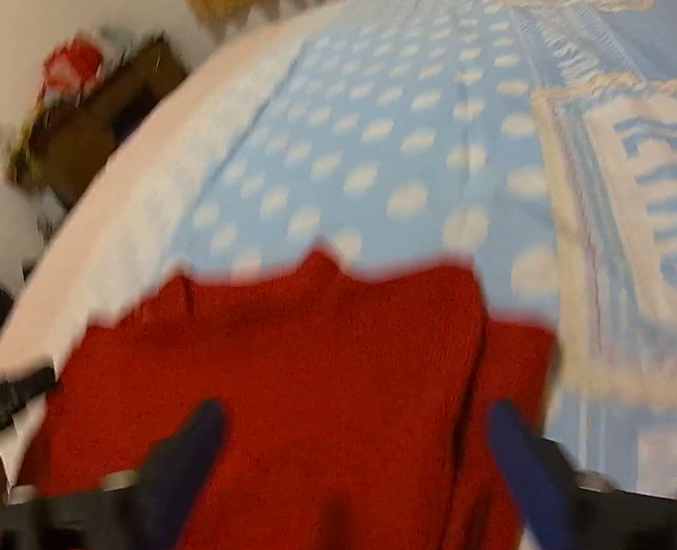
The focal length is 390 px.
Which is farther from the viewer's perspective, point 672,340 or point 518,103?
point 518,103

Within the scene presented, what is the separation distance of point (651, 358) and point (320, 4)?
7.194 feet

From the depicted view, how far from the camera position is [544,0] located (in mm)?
451

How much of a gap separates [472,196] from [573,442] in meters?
0.173

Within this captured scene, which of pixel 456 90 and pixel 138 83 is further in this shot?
pixel 138 83

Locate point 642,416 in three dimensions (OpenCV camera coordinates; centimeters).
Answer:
(14.3, 6.5, 12.9)

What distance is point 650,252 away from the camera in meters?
0.172

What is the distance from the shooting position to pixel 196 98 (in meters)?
0.803

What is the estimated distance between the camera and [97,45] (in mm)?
1777

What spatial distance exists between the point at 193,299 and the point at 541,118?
336 mm

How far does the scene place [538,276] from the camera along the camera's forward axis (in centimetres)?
19.6

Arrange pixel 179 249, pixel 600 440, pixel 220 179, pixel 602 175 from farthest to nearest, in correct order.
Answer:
pixel 220 179, pixel 179 249, pixel 602 175, pixel 600 440

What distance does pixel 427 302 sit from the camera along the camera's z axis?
215 millimetres

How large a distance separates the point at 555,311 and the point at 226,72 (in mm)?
945

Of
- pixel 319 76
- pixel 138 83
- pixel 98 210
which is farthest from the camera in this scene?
pixel 138 83

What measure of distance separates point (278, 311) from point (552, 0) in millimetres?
648

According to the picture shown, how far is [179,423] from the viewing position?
239mm

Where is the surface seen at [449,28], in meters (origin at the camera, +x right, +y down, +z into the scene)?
(0.162, -0.378, 0.480)

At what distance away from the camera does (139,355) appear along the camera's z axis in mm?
298

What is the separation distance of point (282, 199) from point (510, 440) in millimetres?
308

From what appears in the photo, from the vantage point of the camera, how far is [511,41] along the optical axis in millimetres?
384

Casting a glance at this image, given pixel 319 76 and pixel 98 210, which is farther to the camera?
pixel 98 210

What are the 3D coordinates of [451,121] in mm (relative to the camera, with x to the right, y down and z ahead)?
(101, -140, 318)
